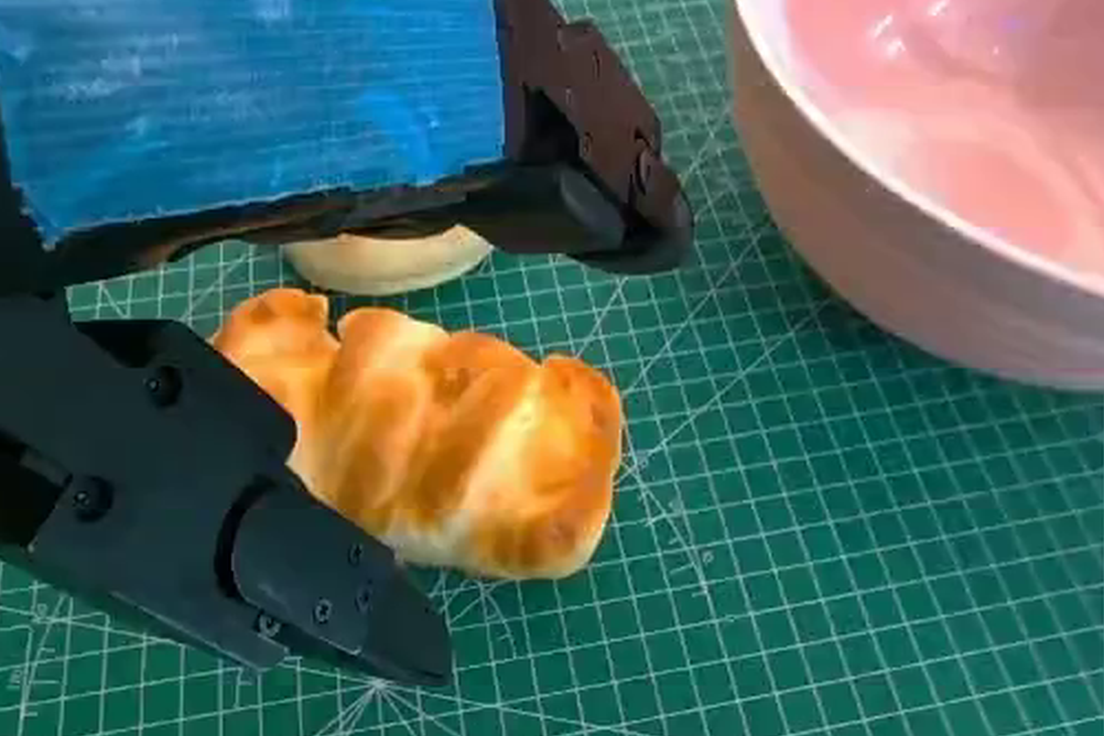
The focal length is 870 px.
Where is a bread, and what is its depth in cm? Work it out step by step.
Location: (349, 263)
Edges: (295, 270), (486, 256)
Size in pixels = sqrt((486 - 295)^2 + (270 - 256)^2) = 192 px
Physical size: about 5.9 cm
Depth = focal length * physical size / size in pixels = 870 * 5.9 / 192 = 26.7 cm
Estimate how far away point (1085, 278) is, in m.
0.16
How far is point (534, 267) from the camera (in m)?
0.28
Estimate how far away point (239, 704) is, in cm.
21.1
